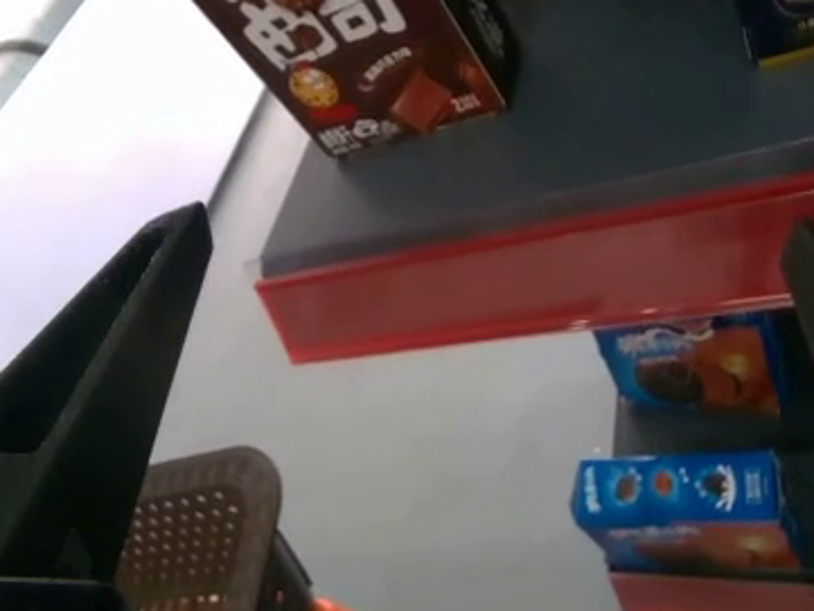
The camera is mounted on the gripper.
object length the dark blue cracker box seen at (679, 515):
13.5 cm
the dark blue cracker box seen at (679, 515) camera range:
47.5 cm
